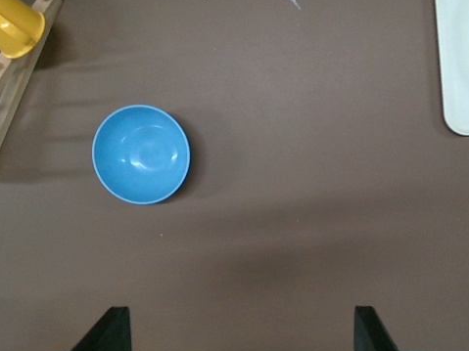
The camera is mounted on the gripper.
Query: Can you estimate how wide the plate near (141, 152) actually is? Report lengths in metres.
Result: 0.130 m
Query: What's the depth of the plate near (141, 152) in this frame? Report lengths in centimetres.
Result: 54.7 cm
